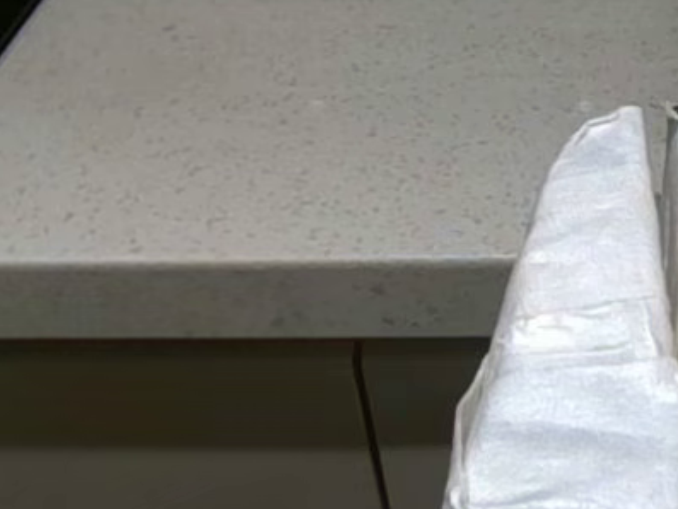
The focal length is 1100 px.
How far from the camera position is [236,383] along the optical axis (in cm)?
47.5

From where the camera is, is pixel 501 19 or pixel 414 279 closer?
pixel 414 279

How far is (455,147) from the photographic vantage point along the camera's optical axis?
43.1 cm

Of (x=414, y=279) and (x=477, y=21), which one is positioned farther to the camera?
(x=477, y=21)

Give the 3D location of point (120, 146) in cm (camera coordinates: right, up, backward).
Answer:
(-8.4, 4.4, -46.0)

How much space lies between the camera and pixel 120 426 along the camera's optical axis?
1.654ft

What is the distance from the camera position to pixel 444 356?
17.42 inches

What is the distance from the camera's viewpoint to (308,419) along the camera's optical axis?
1.589 feet

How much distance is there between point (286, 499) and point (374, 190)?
177mm

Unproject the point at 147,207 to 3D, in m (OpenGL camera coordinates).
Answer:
(-0.068, 0.018, -0.429)

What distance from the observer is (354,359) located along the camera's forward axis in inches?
18.06

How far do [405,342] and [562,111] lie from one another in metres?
0.11

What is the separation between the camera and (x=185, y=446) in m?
0.51

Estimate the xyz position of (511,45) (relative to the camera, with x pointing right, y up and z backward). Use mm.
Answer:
(76, 92, -480)

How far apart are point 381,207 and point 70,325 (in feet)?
0.40

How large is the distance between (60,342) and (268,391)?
0.274 feet

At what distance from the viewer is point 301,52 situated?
0.50 metres

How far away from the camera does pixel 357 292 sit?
15.69 inches

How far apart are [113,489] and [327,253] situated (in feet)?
0.66

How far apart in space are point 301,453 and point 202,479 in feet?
0.17
